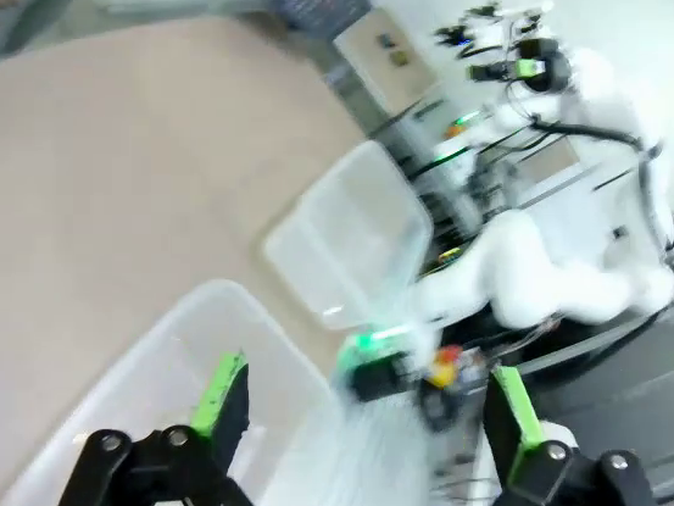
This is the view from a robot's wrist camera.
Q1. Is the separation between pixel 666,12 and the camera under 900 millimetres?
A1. no

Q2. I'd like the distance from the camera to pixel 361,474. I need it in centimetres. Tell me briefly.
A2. From the lens, pixel 361,474 is about 75.7 centimetres away.

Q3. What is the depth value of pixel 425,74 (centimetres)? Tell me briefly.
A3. The estimated depth of pixel 425,74 from the camera is 243.2 centimetres.

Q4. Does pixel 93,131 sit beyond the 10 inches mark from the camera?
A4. yes

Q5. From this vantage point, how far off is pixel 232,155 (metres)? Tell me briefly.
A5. The distance between the lens and pixel 232,155 is 0.639 metres.

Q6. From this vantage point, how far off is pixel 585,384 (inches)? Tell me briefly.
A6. Looking through the camera, pixel 585,384 is about 116.3 inches away.

